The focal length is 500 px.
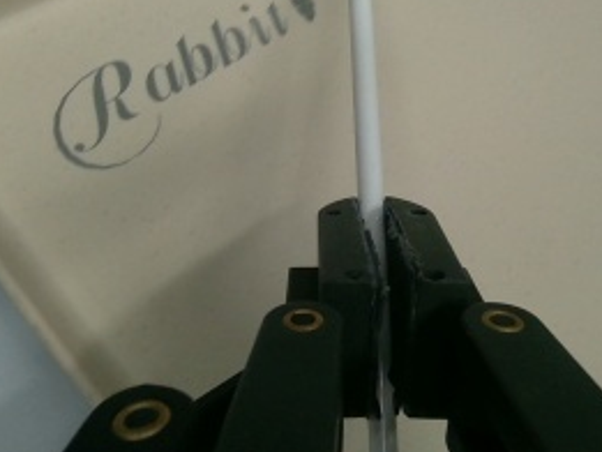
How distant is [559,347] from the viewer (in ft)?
0.210

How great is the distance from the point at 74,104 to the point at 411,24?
0.123 m

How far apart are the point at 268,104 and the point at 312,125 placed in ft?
0.052

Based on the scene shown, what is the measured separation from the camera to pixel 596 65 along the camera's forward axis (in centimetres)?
19.5

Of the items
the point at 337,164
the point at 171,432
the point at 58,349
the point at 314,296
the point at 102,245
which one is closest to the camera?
the point at 171,432

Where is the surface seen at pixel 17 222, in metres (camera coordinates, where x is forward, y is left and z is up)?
(0.138, 0.076, 0.001)

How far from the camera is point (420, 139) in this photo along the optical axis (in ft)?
0.553

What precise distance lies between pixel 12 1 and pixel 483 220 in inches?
6.45

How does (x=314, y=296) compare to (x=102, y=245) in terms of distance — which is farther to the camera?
(x=102, y=245)

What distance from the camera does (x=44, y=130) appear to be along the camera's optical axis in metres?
0.149

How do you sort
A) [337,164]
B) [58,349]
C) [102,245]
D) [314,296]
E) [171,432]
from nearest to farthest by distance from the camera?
[171,432] < [314,296] < [58,349] < [102,245] < [337,164]

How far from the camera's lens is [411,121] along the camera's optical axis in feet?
0.560

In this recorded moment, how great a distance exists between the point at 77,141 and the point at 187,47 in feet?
0.159

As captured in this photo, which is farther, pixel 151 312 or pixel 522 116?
pixel 522 116

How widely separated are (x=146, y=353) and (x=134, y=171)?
5.3 centimetres

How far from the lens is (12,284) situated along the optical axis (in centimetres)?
12.3

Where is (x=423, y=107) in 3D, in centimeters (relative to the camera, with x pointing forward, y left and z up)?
(17.4, -4.3, 4.2)

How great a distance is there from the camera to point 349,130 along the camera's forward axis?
0.543 feet

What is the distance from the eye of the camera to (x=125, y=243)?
141 millimetres

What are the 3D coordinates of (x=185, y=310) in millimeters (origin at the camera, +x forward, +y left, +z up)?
(136, 31, -22)

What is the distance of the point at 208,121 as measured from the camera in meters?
0.159

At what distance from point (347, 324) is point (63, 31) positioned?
0.468ft
